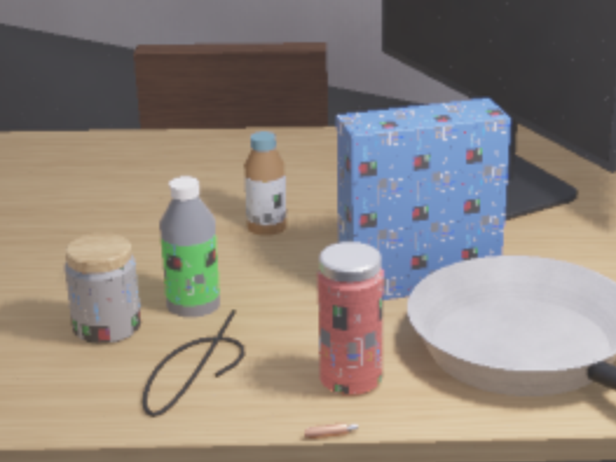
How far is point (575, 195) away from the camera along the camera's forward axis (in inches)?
65.40

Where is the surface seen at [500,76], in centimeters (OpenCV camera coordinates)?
(24.2, -19.3, 162.4)

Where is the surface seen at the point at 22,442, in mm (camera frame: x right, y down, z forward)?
(-268, 199, 1218)

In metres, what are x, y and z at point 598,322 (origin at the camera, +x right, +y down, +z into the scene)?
(0.313, 0.098, 1.375)

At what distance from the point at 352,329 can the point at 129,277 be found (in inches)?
10.32

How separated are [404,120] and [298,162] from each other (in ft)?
1.413

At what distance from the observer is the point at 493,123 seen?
1.382 meters

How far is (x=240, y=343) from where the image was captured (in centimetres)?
135.8

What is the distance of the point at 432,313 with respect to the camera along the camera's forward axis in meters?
1.382

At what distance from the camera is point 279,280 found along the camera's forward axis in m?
1.493

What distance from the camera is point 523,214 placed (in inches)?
64.02

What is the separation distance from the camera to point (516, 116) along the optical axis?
1613mm

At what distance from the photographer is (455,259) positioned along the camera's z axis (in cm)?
144.4

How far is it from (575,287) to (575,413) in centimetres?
21.1

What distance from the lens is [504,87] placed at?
162.1 centimetres
